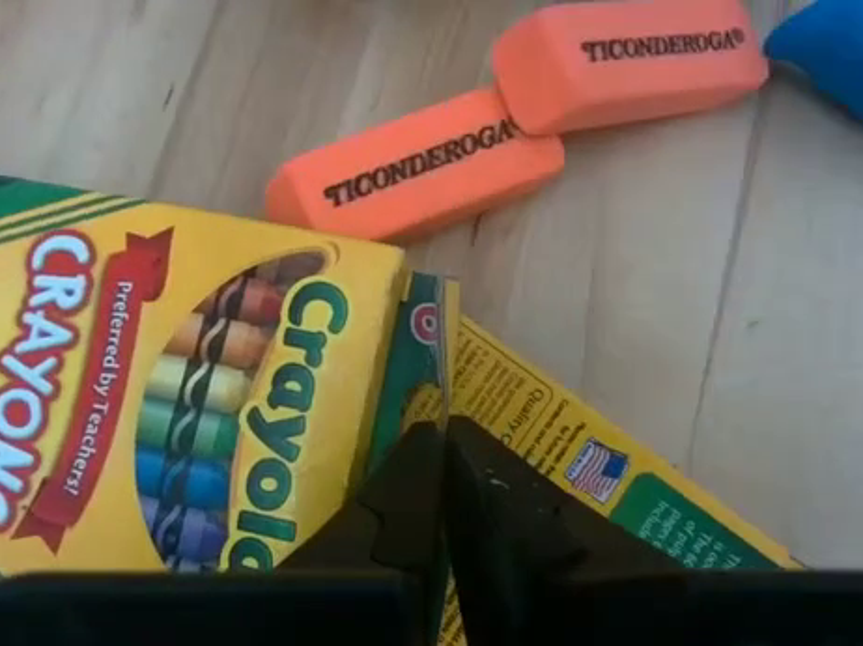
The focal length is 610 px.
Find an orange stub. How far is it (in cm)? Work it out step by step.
Position in the image: (445, 161)
Opposite edges: (392, 122), (433, 229)
Size in the image = √((433 - 392)² + (229 - 122)²) = 115 px
Actual size ≈ 2.1 cm
Distance from the camera = focal length × actual size / size in the image = 610 × 2.1 / 115 = 11.1 cm
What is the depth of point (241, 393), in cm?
9.6
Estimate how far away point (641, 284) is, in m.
0.123
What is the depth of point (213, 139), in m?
0.123
